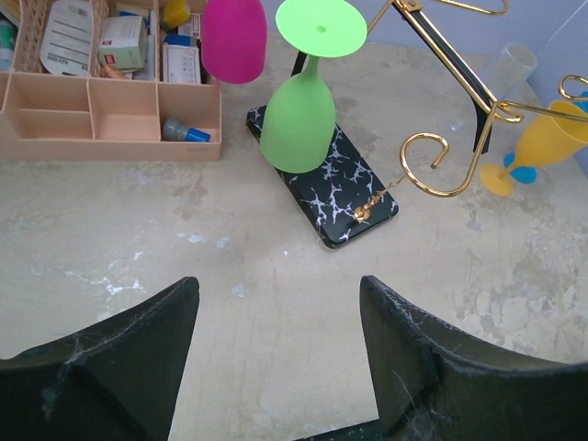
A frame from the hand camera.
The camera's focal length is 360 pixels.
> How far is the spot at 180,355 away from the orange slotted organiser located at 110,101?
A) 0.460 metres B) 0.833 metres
A
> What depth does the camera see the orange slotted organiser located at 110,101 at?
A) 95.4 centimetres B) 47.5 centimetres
B
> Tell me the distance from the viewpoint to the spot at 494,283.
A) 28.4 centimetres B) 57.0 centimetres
B
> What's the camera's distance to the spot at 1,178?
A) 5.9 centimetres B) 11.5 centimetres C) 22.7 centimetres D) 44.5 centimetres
D
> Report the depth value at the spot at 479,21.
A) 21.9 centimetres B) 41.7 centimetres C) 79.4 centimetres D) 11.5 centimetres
C
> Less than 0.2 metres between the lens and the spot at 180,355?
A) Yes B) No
A
